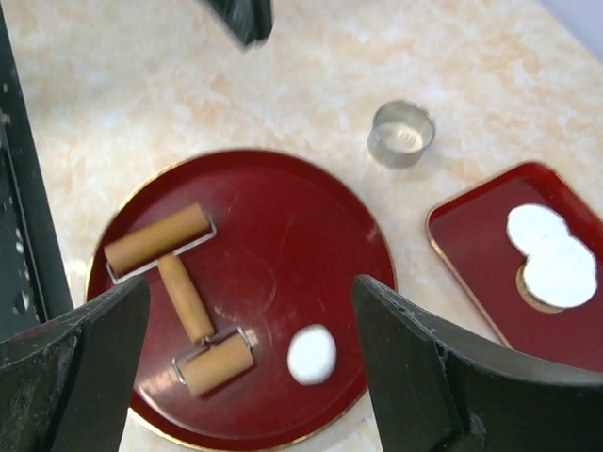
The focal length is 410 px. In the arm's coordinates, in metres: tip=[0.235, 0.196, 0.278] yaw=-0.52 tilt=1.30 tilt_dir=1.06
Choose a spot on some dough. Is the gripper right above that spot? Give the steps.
Dough: pixel (312, 347)
Where the gripper would land: (257, 365)
Offset right in the image: about 0.050 m
Offset up in the image: about 0.014 m
Image right, in the arm's axes = (cos(yaw), sin(yaw)) = (cos(-0.52), sin(-0.52)) = (0.868, -0.497)
Image up, in the arm's axes = (-sin(yaw), cos(yaw)) = (0.497, 0.868)
Move = offset right * image right + offset up * image up = 0.050 * (0.868, -0.497) + 0.014 * (0.497, 0.868) = (0.050, -0.013) m
New position = tip + move = (0.235, 0.196) + (0.050, -0.013) = (0.285, 0.183) m
Length of the move = sqrt(0.050^2 + (-0.013)^2) = 0.052 m
Lined up (within 0.02 m)? 0.052 >= 0.02, so no
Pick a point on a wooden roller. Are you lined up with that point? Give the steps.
Wooden roller: pixel (179, 228)
Where the gripper would land: (257, 365)
Offset right in the image: about -0.080 m
Offset up in the image: about 0.132 m
Image right, in the arm's axes = (cos(yaw), sin(yaw)) = (cos(-0.52), sin(-0.52)) = (0.868, -0.497)
Image up, in the arm's axes = (-sin(yaw), cos(yaw)) = (0.497, 0.868)
Move = offset right * image right + offset up * image up = -0.080 * (0.868, -0.497) + 0.132 * (0.497, 0.868) = (-0.004, 0.154) m
New position = tip + move = (0.235, 0.196) + (-0.004, 0.154) = (0.231, 0.350) m
Length of the move = sqrt((-0.004)^2 + 0.154^2) = 0.154 m
Lined up (within 0.02 m)? 0.154 >= 0.02, so no
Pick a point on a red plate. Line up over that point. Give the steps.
Red plate: pixel (600, 336)
Where the gripper would land: (257, 365)
Offset right in the image: about 0.329 m
Offset up in the image: about 0.025 m
Image right, in the arm's axes = (cos(yaw), sin(yaw)) = (cos(-0.52), sin(-0.52)) = (0.868, -0.497)
Image up, in the arm's axes = (-sin(yaw), cos(yaw)) = (0.497, 0.868)
Move = offset right * image right + offset up * image up = 0.329 * (0.868, -0.497) + 0.025 * (0.497, 0.868) = (0.298, -0.142) m
New position = tip + move = (0.235, 0.196) + (0.298, -0.142) = (0.533, 0.054) m
Length of the move = sqrt(0.298^2 + (-0.142)^2) = 0.330 m
Already lined up (within 0.02 m)? 0.330 >= 0.02, so no
